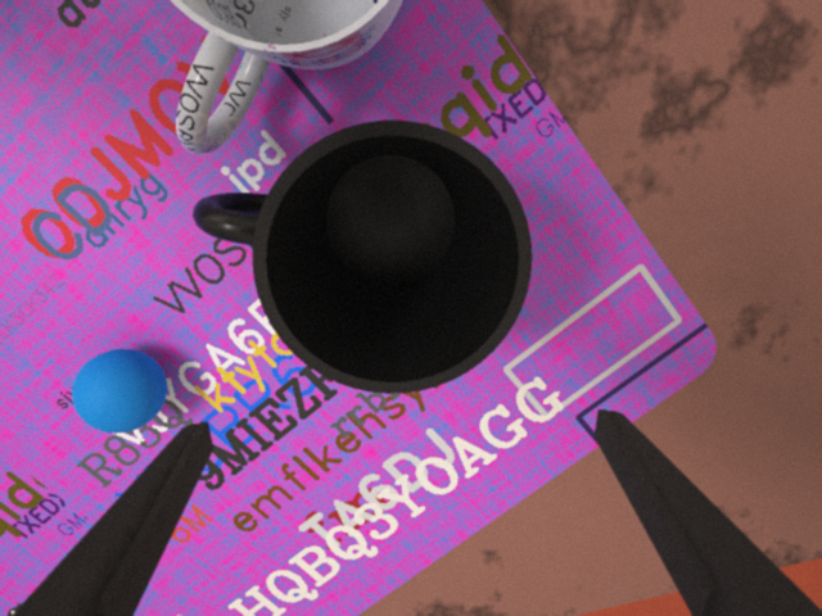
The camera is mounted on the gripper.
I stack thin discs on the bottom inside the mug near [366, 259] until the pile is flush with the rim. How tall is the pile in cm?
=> 9.3
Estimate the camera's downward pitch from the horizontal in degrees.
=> 72
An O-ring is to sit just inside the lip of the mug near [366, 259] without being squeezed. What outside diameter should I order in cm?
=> 7.7
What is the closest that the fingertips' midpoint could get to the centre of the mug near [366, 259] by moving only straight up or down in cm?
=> 1.1
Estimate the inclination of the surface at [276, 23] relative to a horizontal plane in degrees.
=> 0
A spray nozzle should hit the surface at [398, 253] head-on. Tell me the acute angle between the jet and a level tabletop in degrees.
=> 90
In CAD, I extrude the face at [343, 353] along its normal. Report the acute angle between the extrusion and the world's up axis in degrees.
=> 85
